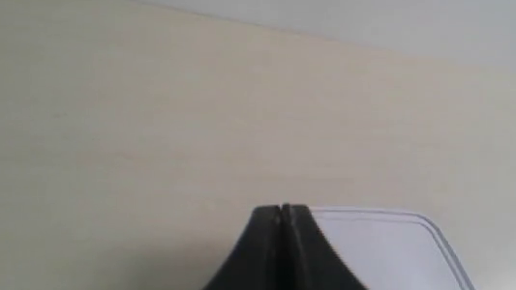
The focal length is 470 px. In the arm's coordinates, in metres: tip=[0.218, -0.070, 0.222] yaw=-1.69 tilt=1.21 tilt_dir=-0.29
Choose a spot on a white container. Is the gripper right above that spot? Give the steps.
White container: at (404, 275)
Where the gripper would land: below the picture
Offset right in the picture ≈ 0.243 m
Offset up in the picture ≈ 0.165 m
Picture right, in the arm's axes = (cos(yaw), sin(yaw)) = (cos(-1.69), sin(-1.69)) = (-0.119, -0.993)
Picture up, in the arm's axes = (-sin(yaw), cos(yaw)) = (0.993, -0.119)
Move = offset right · picture right + offset up · picture up = 0.243 · (-0.119, -0.993) + 0.165 · (0.993, -0.119) = (0.135, -0.261) m
Goal = tip + move = (0.218, -0.070) + (0.135, -0.261) = (0.353, -0.331) m
Distance to move = √(0.135² + (-0.261)²) = 0.294 m
Lined up (within 0.02 m)? 0.294 ≥ 0.02, so no
